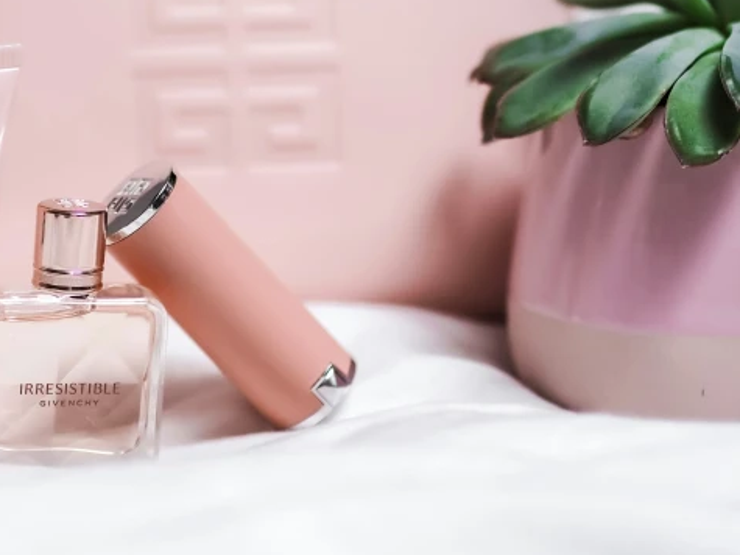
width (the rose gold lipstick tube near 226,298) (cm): 2
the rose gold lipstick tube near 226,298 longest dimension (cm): 7
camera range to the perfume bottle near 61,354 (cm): 41
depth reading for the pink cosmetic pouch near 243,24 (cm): 50
